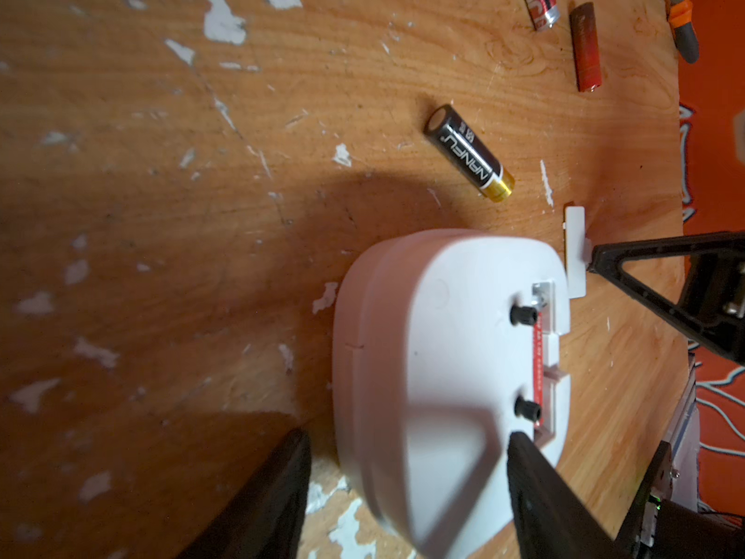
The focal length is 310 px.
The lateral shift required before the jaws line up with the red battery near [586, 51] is 12 cm to the right.
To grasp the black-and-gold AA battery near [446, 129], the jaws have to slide right.
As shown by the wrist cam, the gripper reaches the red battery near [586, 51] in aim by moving up.
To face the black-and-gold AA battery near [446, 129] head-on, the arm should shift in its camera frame up.
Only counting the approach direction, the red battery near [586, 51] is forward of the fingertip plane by 18 cm.
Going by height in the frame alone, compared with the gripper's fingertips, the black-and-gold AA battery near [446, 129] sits higher.
